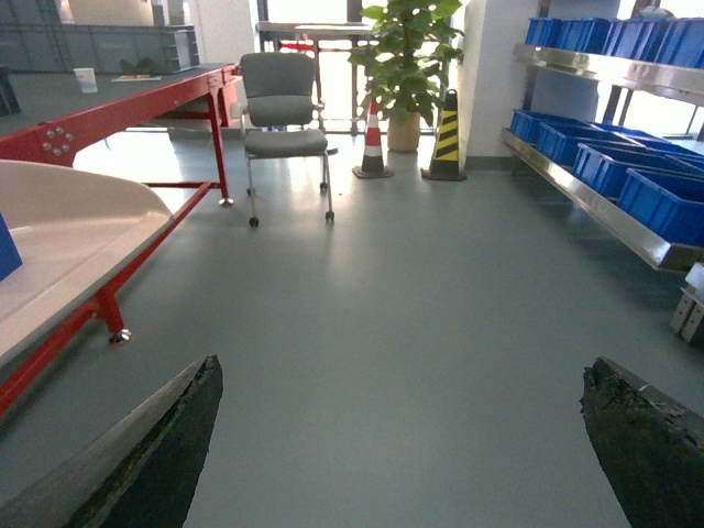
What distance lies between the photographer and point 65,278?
10.41 inches

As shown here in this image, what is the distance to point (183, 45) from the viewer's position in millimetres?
2457

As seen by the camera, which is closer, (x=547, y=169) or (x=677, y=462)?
(x=677, y=462)

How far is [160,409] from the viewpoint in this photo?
0.259ft

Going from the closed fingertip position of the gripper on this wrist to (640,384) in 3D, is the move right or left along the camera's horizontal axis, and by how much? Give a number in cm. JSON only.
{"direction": "right", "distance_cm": 4.6}

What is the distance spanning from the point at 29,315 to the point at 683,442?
27.7 centimetres

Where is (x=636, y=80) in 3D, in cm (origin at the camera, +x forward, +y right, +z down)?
(175.7, 111.5, -77.9)

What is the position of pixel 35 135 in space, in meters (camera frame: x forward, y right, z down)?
(1.215, -0.896, -0.385)

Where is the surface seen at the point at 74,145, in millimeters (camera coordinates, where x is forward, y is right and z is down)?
(1373, -892, -403)

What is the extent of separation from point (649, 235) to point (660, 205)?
0.12 m

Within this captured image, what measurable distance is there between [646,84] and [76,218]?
2025mm

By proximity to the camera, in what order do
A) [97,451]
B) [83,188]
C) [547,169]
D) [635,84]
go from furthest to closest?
[547,169], [635,84], [83,188], [97,451]

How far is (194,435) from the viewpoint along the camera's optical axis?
85 millimetres

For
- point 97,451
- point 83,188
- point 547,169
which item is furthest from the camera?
point 547,169

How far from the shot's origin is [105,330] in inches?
68.89

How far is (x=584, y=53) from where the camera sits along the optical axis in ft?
7.06

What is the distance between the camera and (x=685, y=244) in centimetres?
162.2

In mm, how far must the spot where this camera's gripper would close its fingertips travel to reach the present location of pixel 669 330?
2108

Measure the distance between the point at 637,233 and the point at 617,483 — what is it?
6.528ft

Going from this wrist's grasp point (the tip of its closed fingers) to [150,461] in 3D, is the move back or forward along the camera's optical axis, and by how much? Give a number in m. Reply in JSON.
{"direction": "back", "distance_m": 0.030}

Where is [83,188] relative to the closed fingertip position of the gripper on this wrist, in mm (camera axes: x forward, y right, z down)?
(235, -220, -89)

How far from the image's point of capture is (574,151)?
2429mm

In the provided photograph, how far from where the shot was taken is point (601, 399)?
3.56 inches

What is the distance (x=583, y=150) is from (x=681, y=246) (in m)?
0.85

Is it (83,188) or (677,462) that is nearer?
(677,462)

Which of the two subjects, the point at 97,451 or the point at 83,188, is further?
the point at 83,188

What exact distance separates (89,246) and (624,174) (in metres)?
2.23
